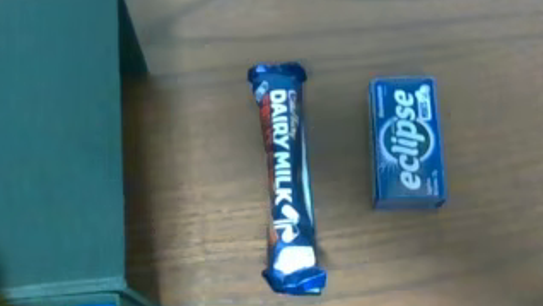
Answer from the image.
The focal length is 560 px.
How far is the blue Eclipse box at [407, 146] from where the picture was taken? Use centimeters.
Estimated at 33.5 cm.

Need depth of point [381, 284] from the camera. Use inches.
Estimated at 12.9 in.

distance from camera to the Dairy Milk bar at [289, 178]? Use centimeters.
That's 32.1 cm.

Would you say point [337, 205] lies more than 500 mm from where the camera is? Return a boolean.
false

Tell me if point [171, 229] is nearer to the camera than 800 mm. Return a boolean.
true

